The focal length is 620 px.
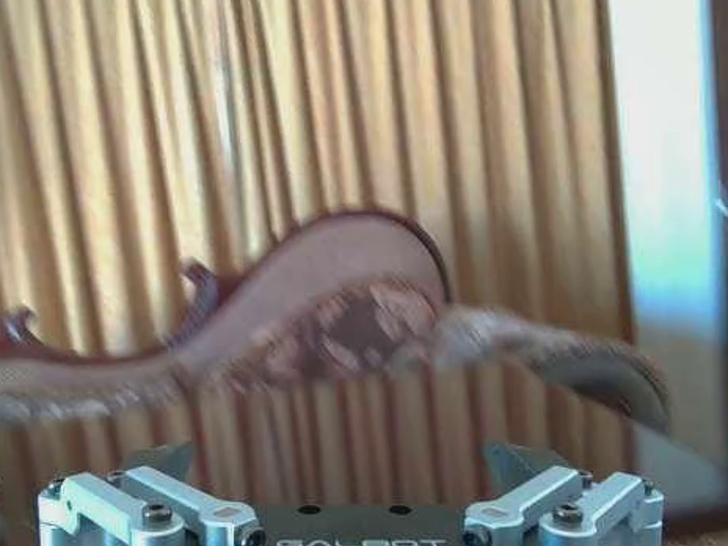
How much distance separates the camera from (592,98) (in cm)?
268.5

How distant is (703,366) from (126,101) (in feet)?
7.324

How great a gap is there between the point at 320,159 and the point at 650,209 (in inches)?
48.25

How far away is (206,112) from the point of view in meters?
2.410

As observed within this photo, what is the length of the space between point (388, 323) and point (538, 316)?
1139 mm

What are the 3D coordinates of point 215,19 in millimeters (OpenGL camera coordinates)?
(-582, 991, -2412)

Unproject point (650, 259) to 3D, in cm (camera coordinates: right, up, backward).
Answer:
(97.6, 4.2, -219.2)

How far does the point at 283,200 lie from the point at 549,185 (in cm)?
112.9

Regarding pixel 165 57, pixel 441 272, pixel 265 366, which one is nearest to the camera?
pixel 265 366

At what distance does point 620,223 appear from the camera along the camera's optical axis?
105.99 inches

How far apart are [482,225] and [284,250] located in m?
1.024

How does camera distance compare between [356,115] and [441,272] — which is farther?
[356,115]

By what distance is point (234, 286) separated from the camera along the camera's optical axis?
1955mm

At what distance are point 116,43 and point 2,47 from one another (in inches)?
17.05

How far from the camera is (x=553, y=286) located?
2702 mm

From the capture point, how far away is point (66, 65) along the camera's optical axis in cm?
231.8

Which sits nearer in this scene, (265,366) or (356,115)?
(265,366)

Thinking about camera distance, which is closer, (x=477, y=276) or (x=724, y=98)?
(x=724, y=98)

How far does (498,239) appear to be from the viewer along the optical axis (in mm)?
2663

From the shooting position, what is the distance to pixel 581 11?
8.780 ft

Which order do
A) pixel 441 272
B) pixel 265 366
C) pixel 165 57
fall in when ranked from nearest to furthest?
pixel 265 366 → pixel 441 272 → pixel 165 57

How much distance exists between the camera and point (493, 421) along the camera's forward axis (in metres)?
0.586

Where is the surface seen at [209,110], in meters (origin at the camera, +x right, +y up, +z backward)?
(-0.610, 0.639, -2.413)
